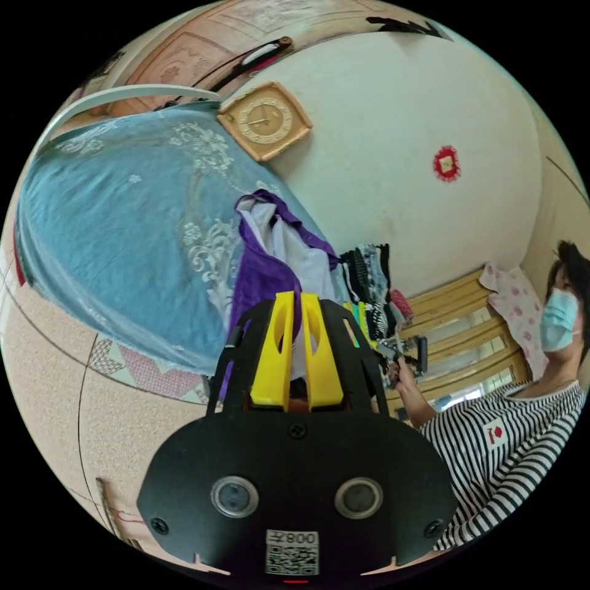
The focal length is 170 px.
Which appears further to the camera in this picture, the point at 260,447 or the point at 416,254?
the point at 416,254

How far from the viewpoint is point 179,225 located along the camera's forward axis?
0.32 metres

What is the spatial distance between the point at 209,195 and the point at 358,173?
107.9cm

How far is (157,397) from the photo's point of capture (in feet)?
1.89

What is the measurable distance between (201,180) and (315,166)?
88.9cm

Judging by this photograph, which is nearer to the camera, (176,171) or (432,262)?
(176,171)

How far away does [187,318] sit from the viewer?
0.29 meters

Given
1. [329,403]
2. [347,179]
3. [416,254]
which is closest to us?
[329,403]

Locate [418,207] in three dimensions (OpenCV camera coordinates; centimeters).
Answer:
(105.7, -81.3, 115.0)

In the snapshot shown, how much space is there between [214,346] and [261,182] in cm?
81.8

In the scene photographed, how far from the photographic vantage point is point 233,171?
1.874 ft

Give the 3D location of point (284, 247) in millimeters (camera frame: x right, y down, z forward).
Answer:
(-53, -218, 691)

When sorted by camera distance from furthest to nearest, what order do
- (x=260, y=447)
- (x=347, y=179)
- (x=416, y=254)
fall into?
(x=416, y=254)
(x=347, y=179)
(x=260, y=447)

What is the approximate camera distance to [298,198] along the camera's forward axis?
1.17m

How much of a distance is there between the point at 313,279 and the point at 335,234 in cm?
80.0

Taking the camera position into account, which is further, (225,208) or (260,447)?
(225,208)

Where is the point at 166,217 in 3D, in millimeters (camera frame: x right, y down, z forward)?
(-293, -186, 291)

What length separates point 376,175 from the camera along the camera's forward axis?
3.231 ft

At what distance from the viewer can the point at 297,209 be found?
42.14 inches

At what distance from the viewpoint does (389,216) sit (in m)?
1.25

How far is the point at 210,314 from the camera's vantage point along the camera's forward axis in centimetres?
33.4

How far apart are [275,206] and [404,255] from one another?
1.54m

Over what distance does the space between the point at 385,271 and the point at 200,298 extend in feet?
4.20
